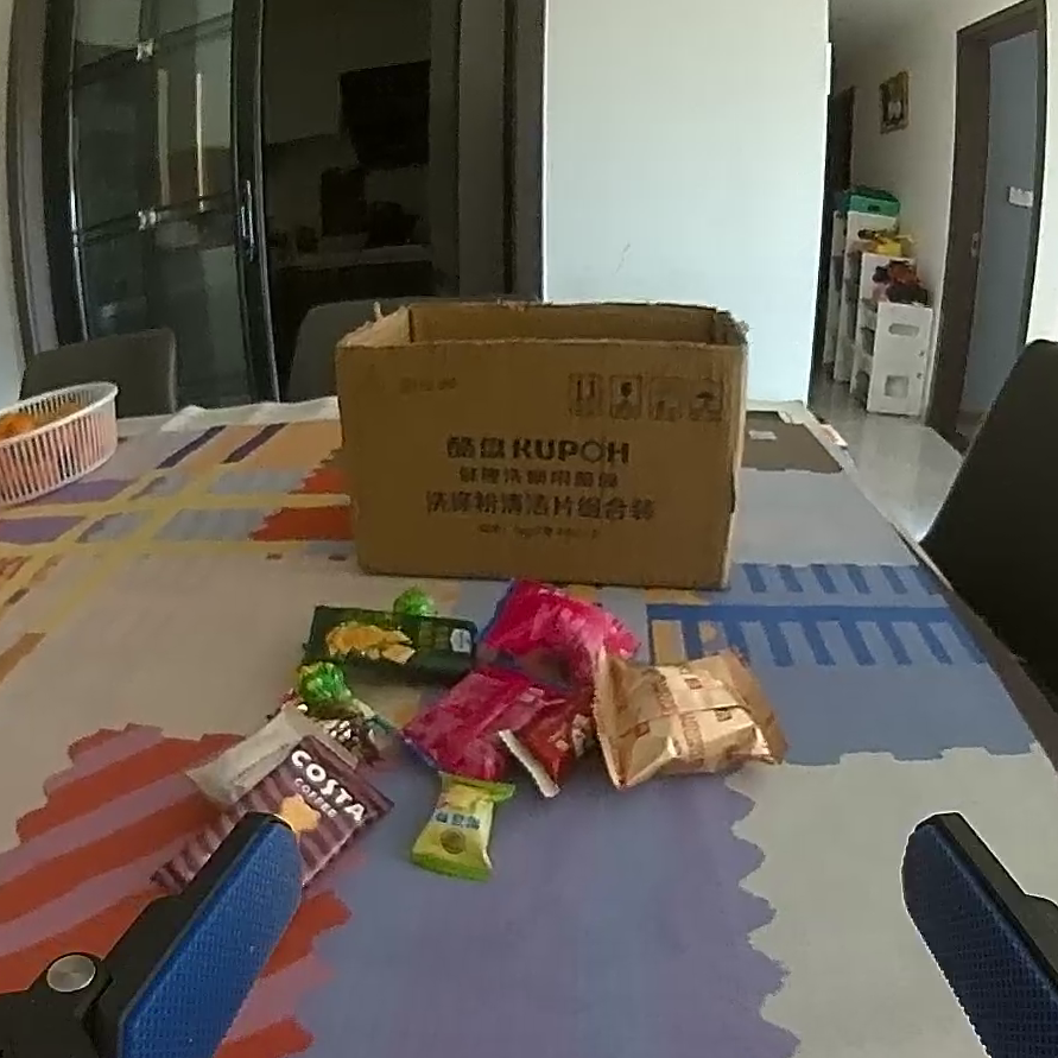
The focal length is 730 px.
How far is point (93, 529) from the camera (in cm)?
52.7
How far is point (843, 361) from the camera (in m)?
3.85
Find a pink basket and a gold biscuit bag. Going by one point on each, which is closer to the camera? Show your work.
Pink basket: pixel (74, 437), depth ≈ 61.8 cm
Gold biscuit bag: pixel (701, 716), depth ≈ 29.3 cm
Depths: 29.3 < 61.8
Answer: gold biscuit bag
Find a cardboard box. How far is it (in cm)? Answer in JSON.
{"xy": [510, 437], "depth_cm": 39.5}
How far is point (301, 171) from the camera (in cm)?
172.8
